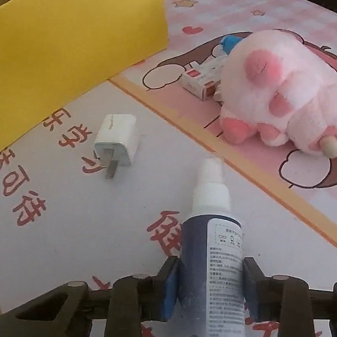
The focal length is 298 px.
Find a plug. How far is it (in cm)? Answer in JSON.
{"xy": [118, 143], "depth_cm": 18.8}
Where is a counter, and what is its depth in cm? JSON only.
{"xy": [298, 208], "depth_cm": 19.1}
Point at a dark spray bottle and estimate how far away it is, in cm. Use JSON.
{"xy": [210, 259], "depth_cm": 12.2}
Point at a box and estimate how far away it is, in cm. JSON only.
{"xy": [51, 46], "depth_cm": 19.9}
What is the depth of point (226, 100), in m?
0.200
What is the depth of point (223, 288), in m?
0.116
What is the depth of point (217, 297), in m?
0.113
